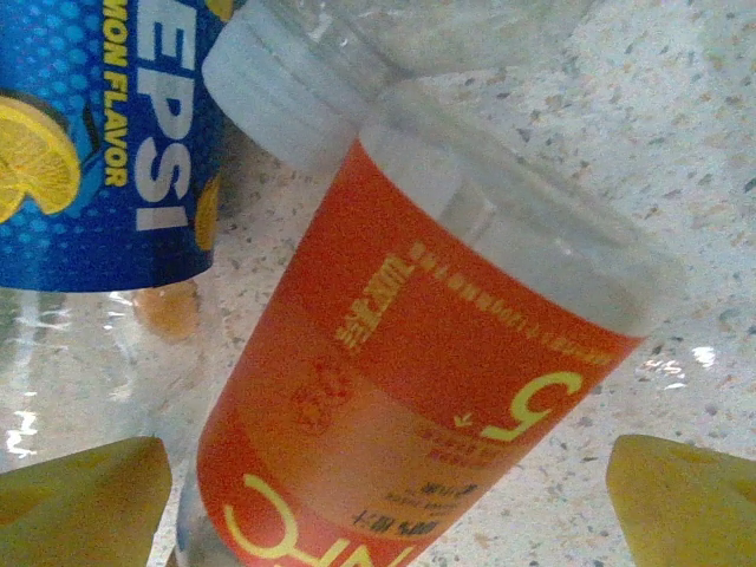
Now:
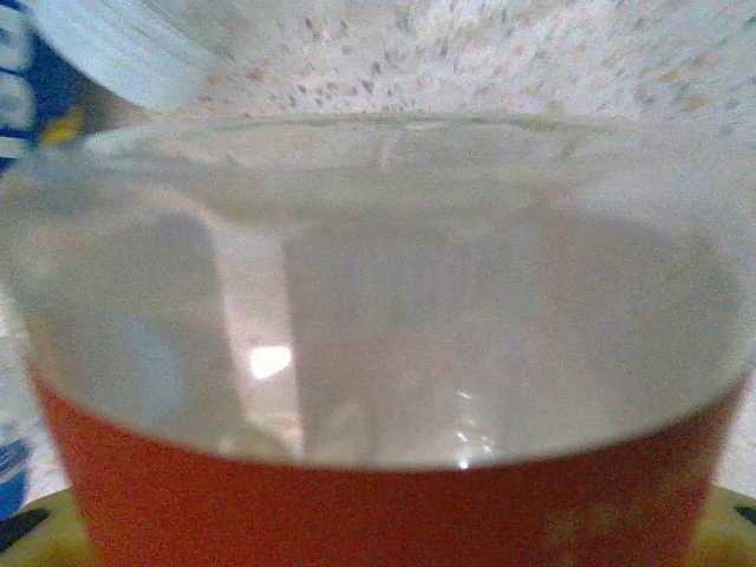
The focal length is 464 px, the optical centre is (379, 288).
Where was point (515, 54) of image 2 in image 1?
[701, 101]
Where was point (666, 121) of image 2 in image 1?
out of view
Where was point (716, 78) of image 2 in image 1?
out of view
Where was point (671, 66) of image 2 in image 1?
out of view
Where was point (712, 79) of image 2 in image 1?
out of view
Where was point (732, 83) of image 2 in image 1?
out of view
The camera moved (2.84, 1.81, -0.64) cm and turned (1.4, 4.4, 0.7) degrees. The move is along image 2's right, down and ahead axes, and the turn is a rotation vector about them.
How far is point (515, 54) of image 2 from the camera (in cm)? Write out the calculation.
Match in image 1: (701, 101)
Lens distortion: small
With the camera's turn undone = (701, 101) rotated by (-1.4, -4.4, -0.7) degrees = (646, 119)
Shift in x = 646 - 515 = 131 px
Pixels from centre = 646 - 379 = 267 px
Depth = (focal length * move right - pixels from centre * move ahead) / shift = (464 * 2.84 - 267 * (-0.64)) / 131 = (1317.76 - (-170.88)) / 131 = 1488.64 / 131 = 11.4 cm
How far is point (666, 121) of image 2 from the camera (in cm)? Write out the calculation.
Match in image 1: out of view, so can't triangulate
Estimated depth ≈ 11.0 cm
